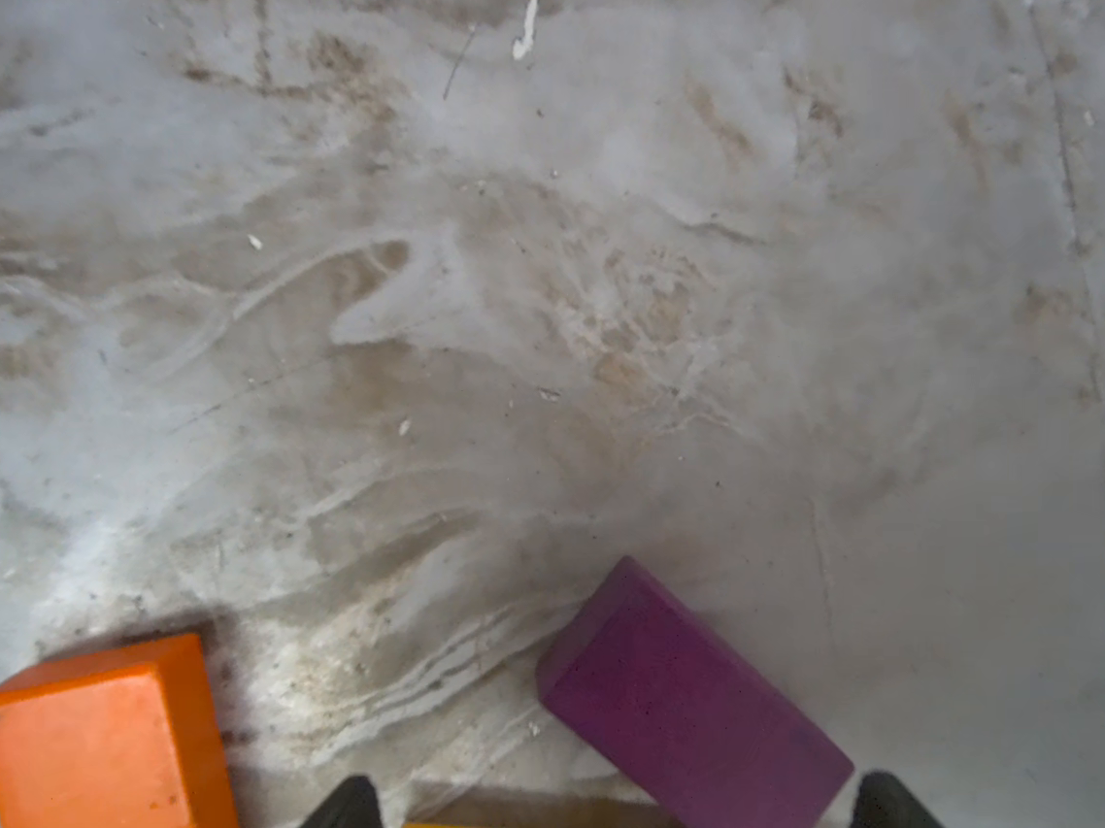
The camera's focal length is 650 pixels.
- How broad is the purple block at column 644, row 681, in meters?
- I'd say 0.029 m.
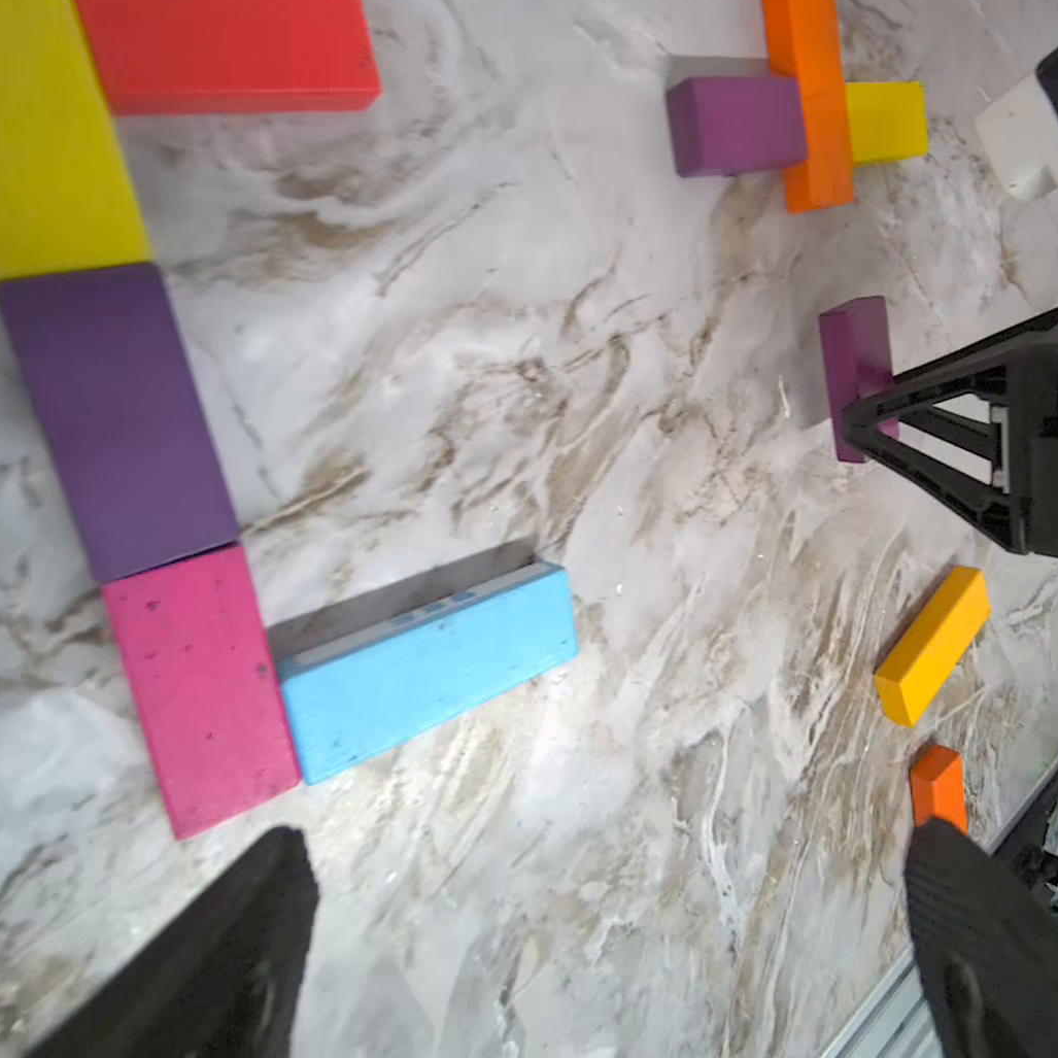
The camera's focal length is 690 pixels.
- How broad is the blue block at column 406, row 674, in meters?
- I'd say 0.031 m.
